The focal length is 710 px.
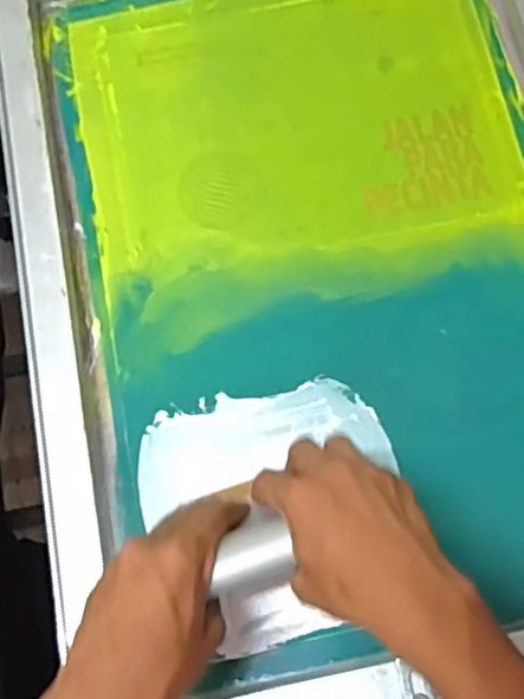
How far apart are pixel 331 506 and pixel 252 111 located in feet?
1.268

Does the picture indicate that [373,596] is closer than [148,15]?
Yes

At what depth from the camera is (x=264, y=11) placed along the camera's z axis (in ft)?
2.162

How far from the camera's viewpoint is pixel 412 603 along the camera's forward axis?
12.80 inches

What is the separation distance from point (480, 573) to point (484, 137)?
0.354 meters

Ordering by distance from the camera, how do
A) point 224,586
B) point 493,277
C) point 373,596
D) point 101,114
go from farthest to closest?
point 101,114 > point 493,277 > point 224,586 > point 373,596

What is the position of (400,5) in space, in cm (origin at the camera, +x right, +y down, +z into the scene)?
(12.5, -30.0, 64.9)

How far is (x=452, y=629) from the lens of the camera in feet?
1.045

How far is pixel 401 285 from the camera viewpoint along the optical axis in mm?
557

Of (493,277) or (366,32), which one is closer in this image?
(493,277)

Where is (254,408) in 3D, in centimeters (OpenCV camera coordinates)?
(-0.4, 4.6, 53.8)

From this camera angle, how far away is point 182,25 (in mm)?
663

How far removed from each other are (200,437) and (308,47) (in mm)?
355

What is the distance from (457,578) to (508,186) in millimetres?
360

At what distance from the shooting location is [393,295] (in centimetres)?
55.5

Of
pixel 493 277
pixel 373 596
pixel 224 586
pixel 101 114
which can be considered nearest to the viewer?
pixel 373 596

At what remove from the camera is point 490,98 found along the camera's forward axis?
60.6 cm

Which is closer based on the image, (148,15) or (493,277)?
(493,277)

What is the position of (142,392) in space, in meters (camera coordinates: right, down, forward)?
(-0.089, 0.034, 0.548)

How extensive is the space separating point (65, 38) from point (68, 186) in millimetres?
151

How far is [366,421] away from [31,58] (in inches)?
16.38

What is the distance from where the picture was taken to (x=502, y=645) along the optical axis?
328 mm

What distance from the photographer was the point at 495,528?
1.620 ft
